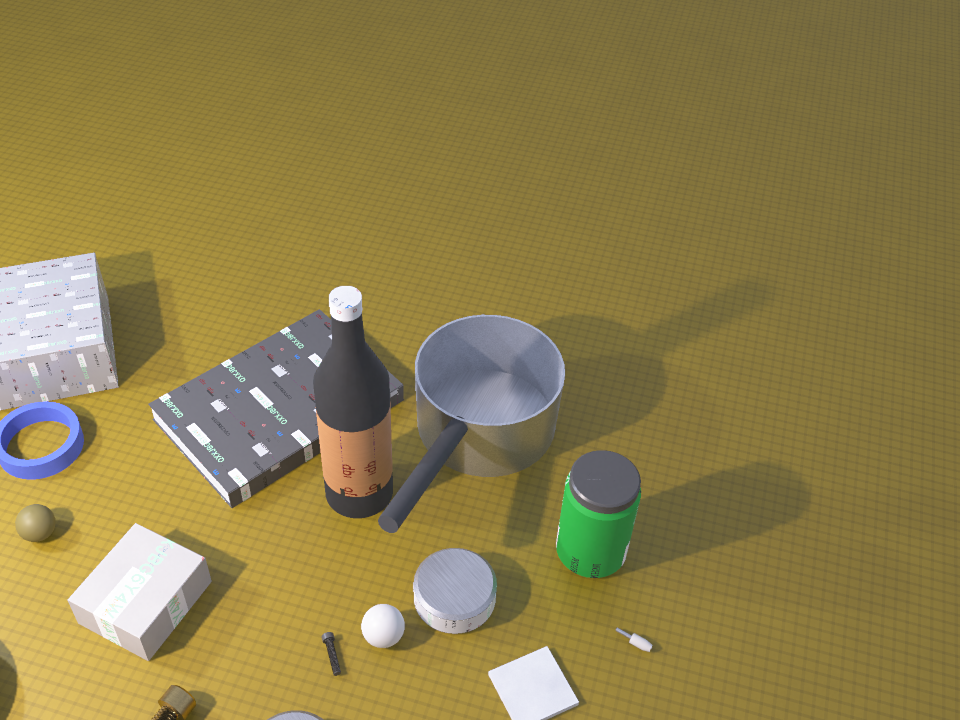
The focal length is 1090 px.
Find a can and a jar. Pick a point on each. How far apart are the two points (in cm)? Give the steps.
Can: pixel (455, 590), depth ≈ 110.8 cm
Jar: pixel (598, 513), depth ≈ 108.0 cm
Offset across the image ≈ 16.4 cm
Depth offset = 110.8 - 108.0 = 2.8 cm
Distance = √(offset across the image² + depth offset²) = √(16.4² + 2.8²) = 16.6 cm
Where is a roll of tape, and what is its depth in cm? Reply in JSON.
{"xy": [46, 462], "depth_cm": 121.1}
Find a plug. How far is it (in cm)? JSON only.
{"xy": [636, 640], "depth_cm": 110.5}
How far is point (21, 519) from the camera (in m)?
1.144
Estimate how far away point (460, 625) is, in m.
1.097
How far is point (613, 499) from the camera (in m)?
1.073
